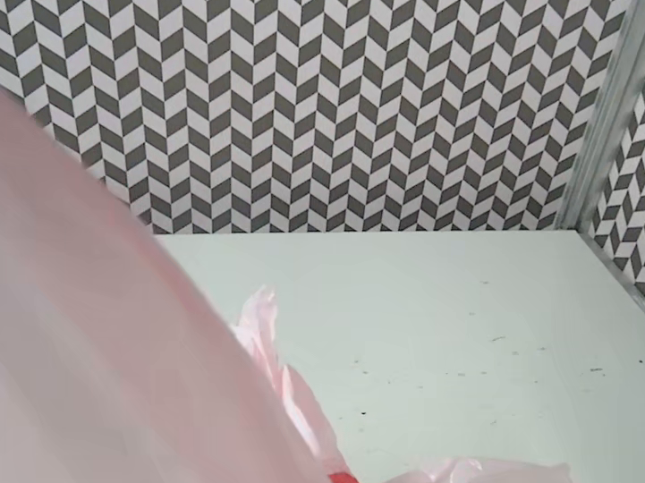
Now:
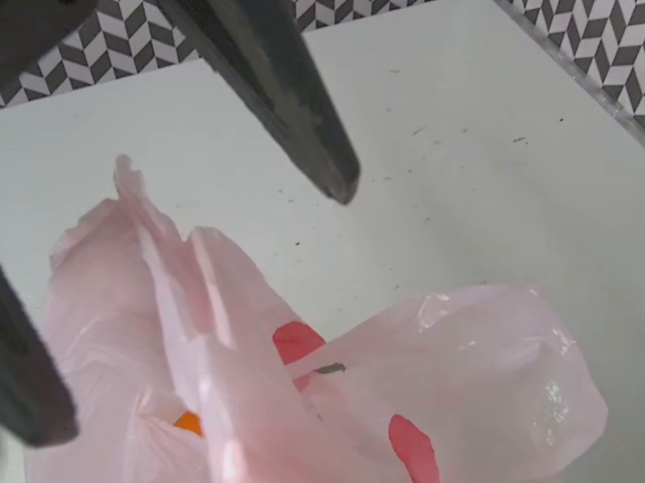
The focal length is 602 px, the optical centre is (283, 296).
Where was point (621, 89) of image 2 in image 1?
out of view
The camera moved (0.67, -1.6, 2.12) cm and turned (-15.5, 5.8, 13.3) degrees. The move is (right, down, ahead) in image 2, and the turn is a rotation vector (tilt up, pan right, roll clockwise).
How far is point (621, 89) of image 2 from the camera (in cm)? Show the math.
In image 1: out of view, so can't triangulate
Depth by eye ≈ 58.0 cm
